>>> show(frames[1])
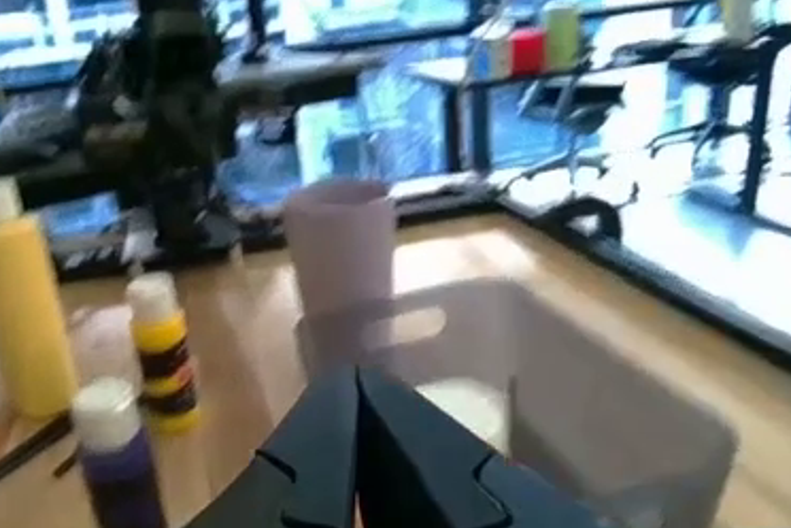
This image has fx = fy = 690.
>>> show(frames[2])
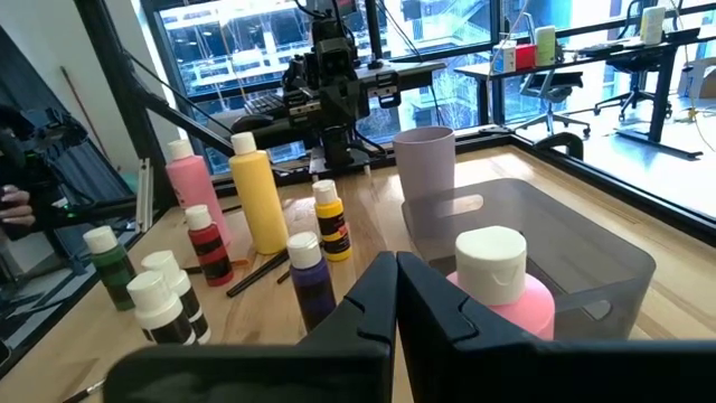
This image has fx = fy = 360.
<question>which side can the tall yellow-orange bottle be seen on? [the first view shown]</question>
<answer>left</answer>
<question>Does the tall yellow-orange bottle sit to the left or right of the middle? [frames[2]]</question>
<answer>left</answer>
